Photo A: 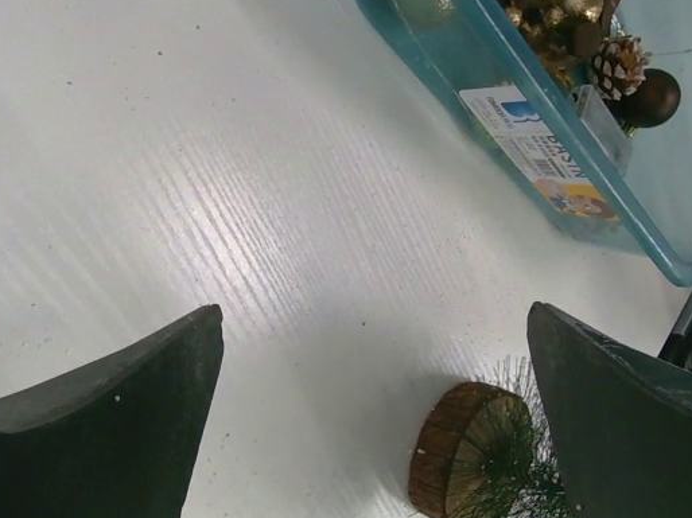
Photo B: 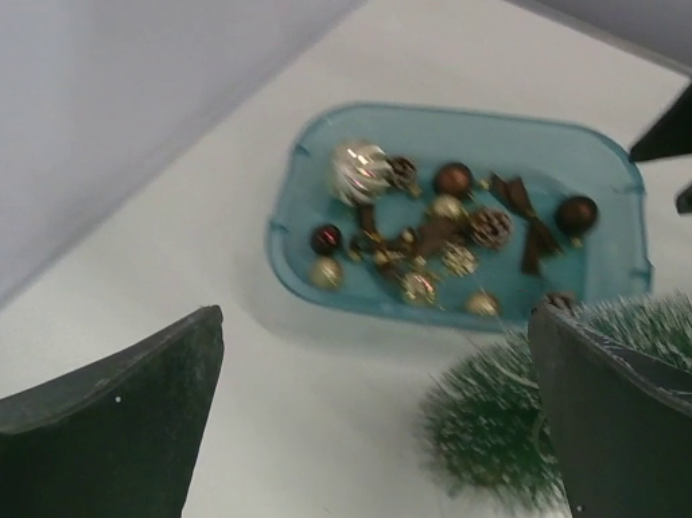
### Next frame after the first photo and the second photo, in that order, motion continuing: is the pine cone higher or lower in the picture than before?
Lower

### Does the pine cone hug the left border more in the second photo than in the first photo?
Yes

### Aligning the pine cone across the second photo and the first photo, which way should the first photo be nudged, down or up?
Down

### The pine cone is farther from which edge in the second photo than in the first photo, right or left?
Right

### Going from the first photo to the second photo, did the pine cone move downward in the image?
Yes

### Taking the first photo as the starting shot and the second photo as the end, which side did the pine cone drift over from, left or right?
Right

